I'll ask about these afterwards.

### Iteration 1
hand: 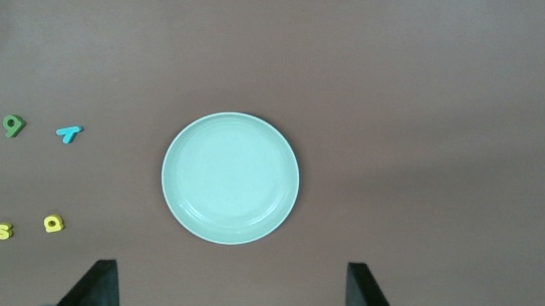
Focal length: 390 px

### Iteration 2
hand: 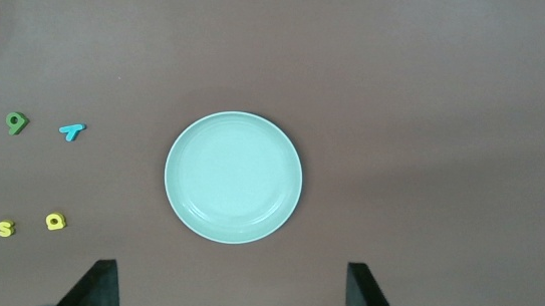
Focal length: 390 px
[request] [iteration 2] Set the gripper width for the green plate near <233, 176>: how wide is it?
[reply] 20.0 cm
